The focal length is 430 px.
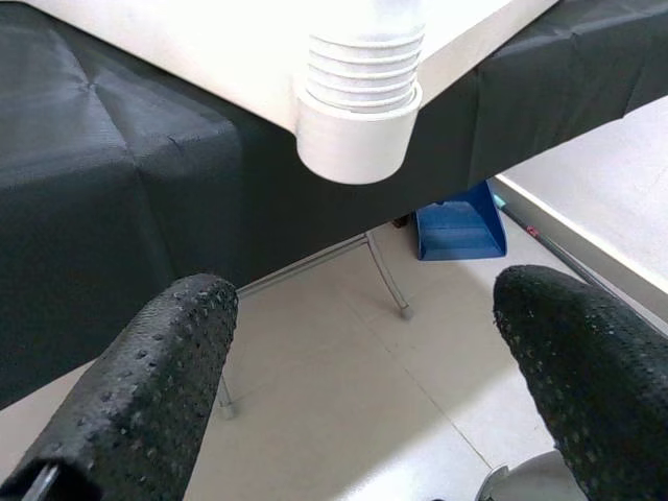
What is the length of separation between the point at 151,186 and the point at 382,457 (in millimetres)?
772

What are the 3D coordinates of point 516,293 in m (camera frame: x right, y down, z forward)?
(0.039, 0.010, 0.092)

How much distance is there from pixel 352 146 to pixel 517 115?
0.773 feet

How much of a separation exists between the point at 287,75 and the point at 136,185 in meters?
0.094

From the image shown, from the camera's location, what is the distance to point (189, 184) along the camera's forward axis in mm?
225

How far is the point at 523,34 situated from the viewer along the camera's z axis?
0.352 m

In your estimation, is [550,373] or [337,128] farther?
[337,128]

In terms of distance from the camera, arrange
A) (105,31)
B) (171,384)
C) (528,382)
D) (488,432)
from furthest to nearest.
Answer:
(488,432) > (105,31) > (528,382) > (171,384)

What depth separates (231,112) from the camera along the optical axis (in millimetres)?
249

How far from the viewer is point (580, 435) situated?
0.231ft

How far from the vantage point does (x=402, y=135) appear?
0.203 metres

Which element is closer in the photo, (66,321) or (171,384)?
(171,384)

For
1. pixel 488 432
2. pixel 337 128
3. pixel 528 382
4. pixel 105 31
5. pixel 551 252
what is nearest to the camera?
pixel 528 382

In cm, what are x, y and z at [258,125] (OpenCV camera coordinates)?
(-4.5, -7.1, 24.0)

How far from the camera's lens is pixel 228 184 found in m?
0.240

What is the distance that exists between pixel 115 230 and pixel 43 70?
0.160 meters

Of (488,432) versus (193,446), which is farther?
(488,432)

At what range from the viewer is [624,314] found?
0.072 metres

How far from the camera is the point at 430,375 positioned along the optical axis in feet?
3.082

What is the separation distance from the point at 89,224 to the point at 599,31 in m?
0.437

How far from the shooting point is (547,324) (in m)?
0.082

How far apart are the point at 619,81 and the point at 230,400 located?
83.4 centimetres

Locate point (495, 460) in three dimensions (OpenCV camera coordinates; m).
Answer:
(0.308, 0.414, 0.826)
